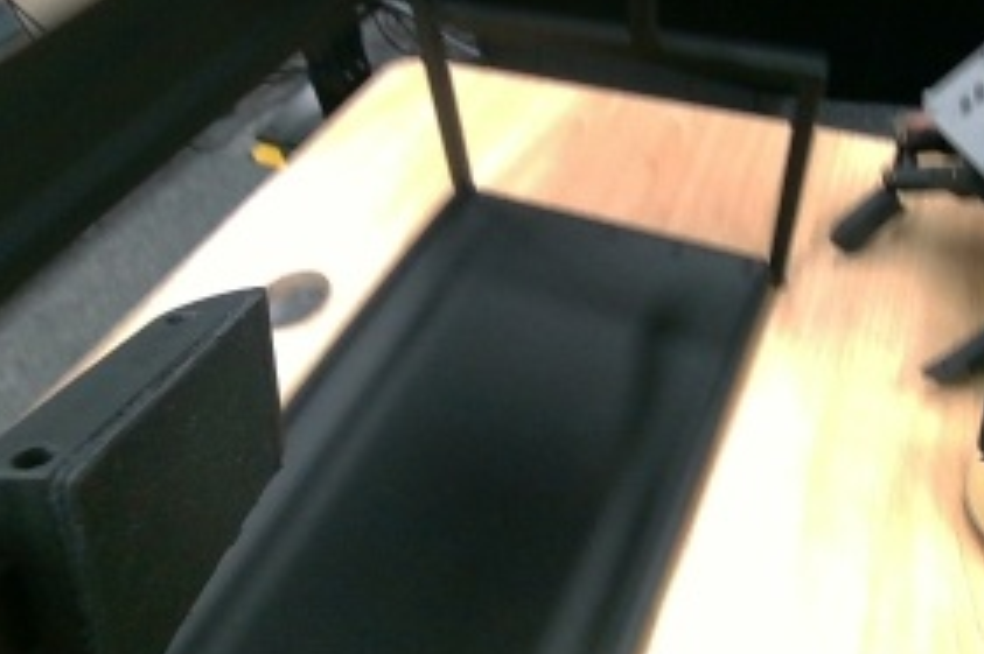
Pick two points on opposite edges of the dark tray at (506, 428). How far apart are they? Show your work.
Physical size: about 17.5 cm
Opposite edges: (314, 419), (667, 555)
Apparent size = sqrt((667 - 314)^2 + (555 - 419)^2) = 378 px
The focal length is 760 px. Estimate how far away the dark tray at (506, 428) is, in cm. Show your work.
Depth = focal length * physical size / apparent size = 760 * 17.5 / 378 = 35.2 cm
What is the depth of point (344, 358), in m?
0.387
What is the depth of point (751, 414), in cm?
34.9
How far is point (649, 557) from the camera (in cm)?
30.8
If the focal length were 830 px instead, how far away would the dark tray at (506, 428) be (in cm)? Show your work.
Depth = focal length * physical size / apparent size = 830 * 17.5 / 378 = 38.4 cm
